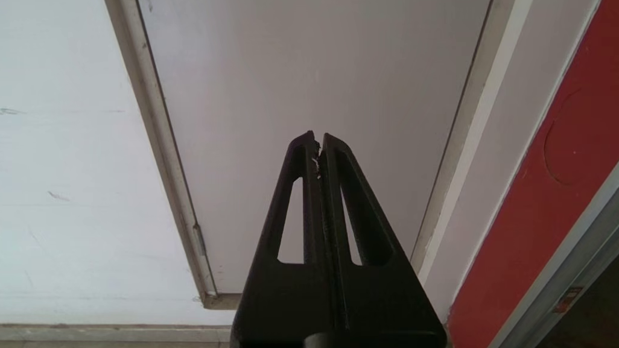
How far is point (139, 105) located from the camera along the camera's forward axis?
0.633 m

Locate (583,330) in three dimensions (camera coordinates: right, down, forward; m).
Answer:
(0.521, 0.299, 0.794)

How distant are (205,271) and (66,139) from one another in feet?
1.638

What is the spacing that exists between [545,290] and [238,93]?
612mm

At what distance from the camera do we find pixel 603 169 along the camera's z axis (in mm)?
544

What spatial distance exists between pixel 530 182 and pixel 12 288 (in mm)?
1261

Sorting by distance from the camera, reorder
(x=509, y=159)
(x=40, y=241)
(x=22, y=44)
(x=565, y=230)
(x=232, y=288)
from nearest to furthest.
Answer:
(x=22, y=44), (x=565, y=230), (x=509, y=159), (x=40, y=241), (x=232, y=288)

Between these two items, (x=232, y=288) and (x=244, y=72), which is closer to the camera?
(x=244, y=72)

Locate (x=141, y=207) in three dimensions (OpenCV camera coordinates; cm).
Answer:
(-35.1, 6.9, 79.8)

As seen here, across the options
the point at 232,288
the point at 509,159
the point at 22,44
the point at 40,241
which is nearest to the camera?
the point at 22,44

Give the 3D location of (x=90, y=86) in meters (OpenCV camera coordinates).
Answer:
(-0.352, -0.140, 0.600)

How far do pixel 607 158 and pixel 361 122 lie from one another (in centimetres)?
34.8

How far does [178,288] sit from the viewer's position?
1016 millimetres

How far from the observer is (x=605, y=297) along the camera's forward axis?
0.709 metres

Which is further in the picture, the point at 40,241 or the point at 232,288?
the point at 232,288

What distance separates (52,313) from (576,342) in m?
1.318

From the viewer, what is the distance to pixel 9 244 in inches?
34.73

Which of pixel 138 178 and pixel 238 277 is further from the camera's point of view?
pixel 238 277

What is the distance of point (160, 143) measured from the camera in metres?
0.718

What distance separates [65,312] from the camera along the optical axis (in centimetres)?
110.4

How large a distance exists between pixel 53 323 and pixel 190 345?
0.423 meters

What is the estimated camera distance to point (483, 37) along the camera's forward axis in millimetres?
609

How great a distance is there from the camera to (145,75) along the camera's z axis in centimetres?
62.7
